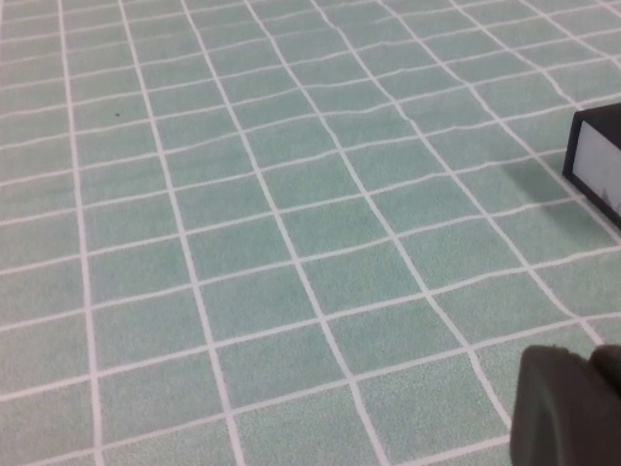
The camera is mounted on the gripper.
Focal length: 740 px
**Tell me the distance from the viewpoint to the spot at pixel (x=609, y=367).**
0.103m

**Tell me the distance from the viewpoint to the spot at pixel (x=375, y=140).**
0.404m

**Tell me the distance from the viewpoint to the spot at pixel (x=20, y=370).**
0.292m

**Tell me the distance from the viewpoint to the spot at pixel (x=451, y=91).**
0.439m

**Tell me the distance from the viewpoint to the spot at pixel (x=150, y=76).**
0.484m

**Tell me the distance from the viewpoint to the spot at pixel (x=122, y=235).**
0.355m

